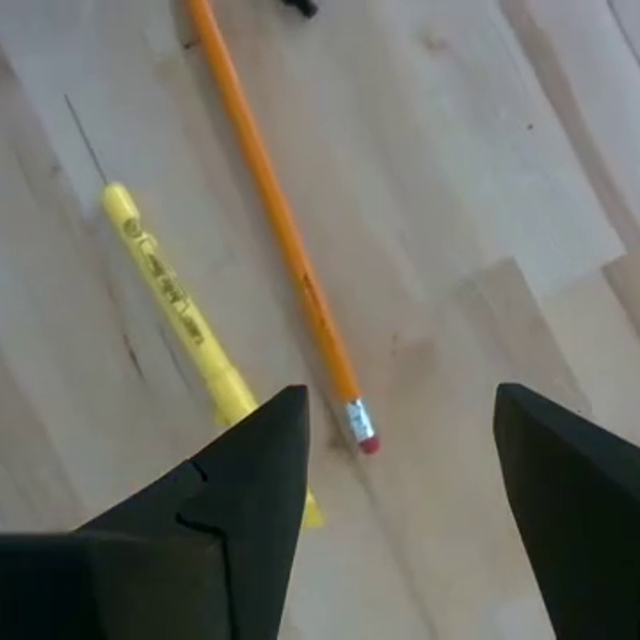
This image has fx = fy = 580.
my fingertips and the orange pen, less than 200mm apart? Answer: yes
